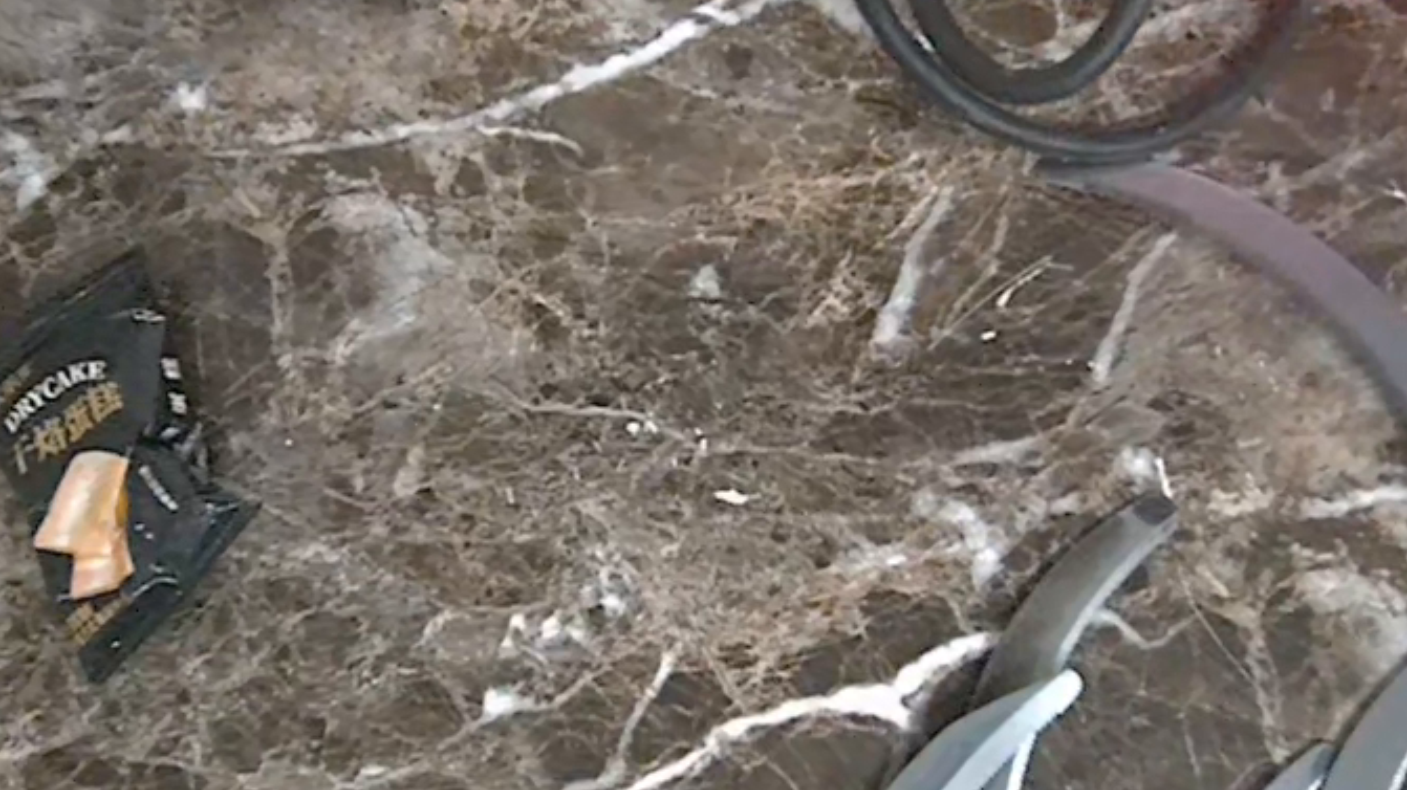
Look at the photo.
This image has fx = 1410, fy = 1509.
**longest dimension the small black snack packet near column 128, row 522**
Estimated 78 mm.

